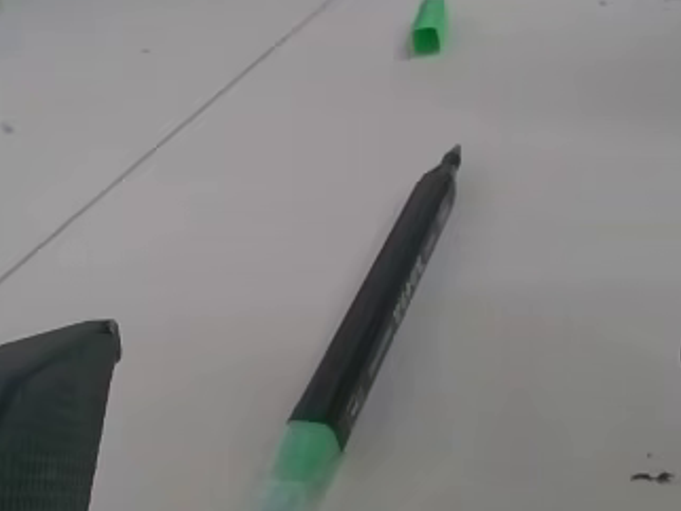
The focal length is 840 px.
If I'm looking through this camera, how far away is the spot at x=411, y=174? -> around 231 millimetres
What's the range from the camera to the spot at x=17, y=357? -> around 80 millimetres
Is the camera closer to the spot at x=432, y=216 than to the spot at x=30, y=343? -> no
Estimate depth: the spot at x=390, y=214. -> around 216 millimetres
